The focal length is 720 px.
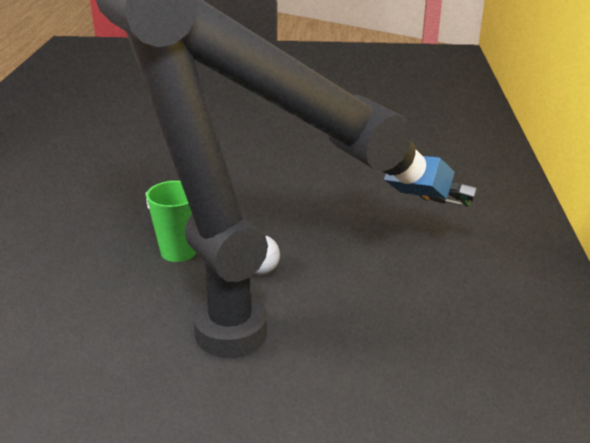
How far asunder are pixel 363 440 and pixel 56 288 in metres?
0.467

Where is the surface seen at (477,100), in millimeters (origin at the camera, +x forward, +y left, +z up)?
(1536, -390, 258)

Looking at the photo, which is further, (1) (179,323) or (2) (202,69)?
(2) (202,69)

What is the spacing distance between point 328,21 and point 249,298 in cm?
371.7

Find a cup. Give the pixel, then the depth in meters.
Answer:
(171, 220), 0.970 meters

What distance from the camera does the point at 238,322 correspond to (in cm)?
84.1

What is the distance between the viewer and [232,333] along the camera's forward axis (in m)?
0.830

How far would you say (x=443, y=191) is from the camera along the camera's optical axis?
917 mm

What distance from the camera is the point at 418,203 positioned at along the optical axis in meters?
1.158

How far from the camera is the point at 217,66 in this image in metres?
0.680

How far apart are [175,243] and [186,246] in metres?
0.018

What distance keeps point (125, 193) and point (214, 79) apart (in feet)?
1.765

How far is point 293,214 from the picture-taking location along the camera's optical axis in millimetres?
1128

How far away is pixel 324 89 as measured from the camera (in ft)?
2.447

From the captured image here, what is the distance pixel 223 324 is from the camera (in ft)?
2.756

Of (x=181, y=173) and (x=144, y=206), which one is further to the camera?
(x=144, y=206)

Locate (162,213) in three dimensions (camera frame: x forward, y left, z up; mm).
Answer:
(965, 177, 10)
